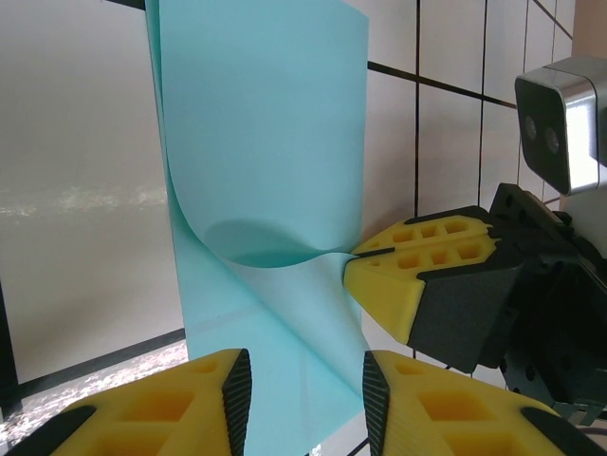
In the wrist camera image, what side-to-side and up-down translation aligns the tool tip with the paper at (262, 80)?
2 cm left and 6 cm up should do it.
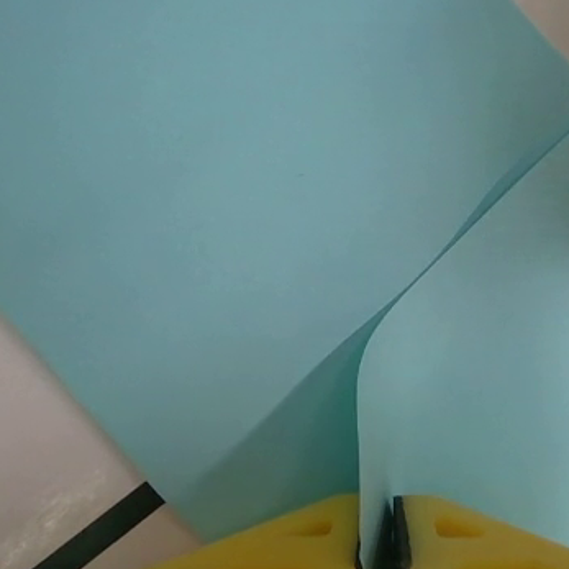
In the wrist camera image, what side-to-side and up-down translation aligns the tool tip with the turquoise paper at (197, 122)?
3 cm left and 5 cm up should do it.
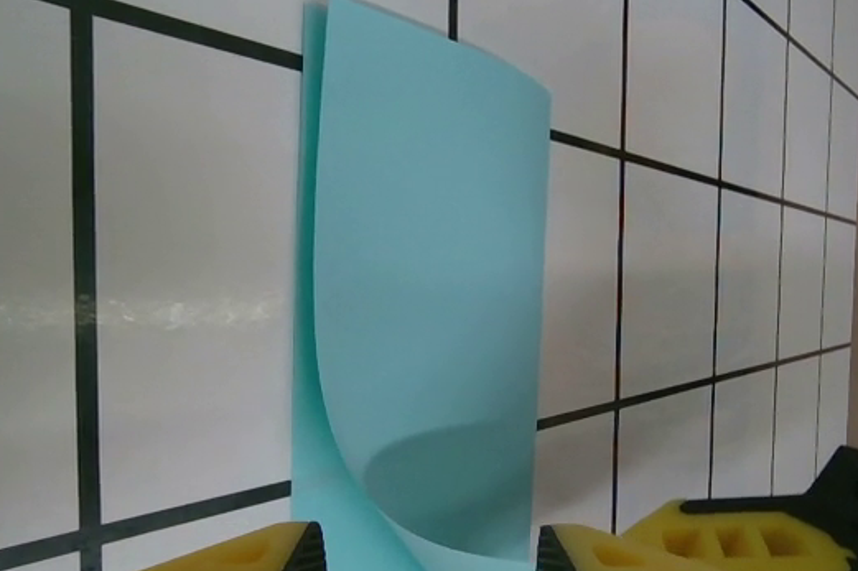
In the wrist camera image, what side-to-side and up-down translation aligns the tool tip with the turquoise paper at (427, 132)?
0 cm left and 4 cm up should do it.
